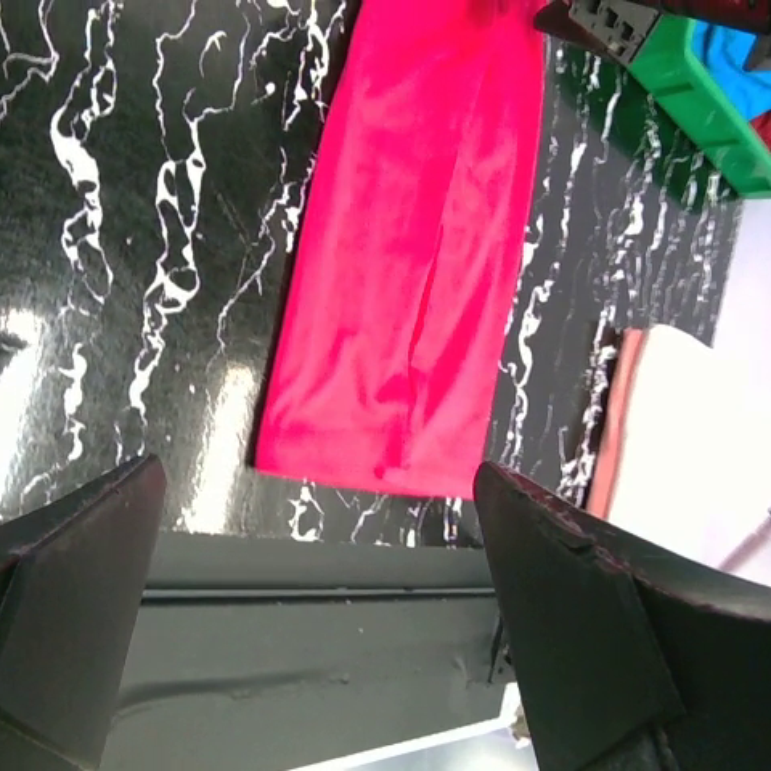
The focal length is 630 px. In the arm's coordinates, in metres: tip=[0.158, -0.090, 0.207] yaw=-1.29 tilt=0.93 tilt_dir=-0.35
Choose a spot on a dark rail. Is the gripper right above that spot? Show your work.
Dark rail: at (293, 593)
Where the gripper would land: (64, 375)
Gap right in the image ≈ 0.140 m
Gap up in the image ≈ -0.158 m
Image right, in the arm's axes = (cos(yaw), sin(yaw)) = (cos(-1.29), sin(-1.29)) = (0.277, -0.961)
Image up, in the arm's axes = (-sin(yaw), cos(yaw)) = (0.961, 0.277)
Move = gap right × image right + gap up × image up = 0.140 × (0.277, -0.961) + (-0.158) × (0.961, 0.277) = (-0.113, -0.178) m
Target = tip + move = (0.158, -0.090) + (-0.113, -0.178) = (0.045, -0.268) m
Length of the move = √((-0.113)² + (-0.178)²) = 0.211 m
Lined up (within 0.02 m)? 0.211 ≥ 0.02, so no
